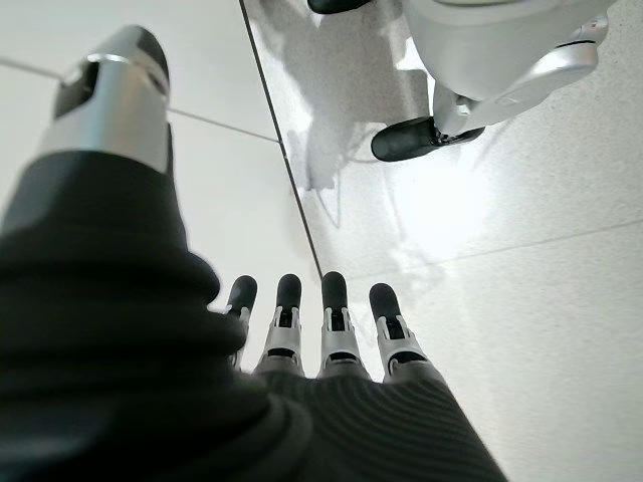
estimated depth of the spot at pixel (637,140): 498 millimetres
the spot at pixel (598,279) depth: 540 millimetres
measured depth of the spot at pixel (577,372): 569 millimetres
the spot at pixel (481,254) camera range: 574 millimetres
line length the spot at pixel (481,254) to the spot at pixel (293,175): 373 millimetres
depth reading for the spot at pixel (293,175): 621 millimetres
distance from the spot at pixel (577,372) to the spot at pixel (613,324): 102 millimetres
